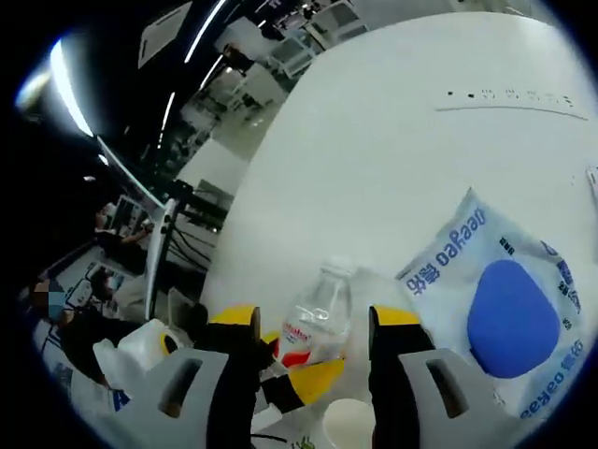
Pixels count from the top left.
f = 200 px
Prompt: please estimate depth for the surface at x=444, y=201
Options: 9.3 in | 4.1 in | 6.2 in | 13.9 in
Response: 6.2 in

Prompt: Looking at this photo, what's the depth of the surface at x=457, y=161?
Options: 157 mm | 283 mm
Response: 157 mm

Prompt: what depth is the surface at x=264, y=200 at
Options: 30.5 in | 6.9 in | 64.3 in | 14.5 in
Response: 14.5 in

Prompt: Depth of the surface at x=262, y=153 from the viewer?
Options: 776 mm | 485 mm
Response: 485 mm

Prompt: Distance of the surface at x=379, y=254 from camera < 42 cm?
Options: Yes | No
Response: Yes

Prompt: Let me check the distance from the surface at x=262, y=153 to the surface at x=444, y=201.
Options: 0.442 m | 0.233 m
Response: 0.442 m

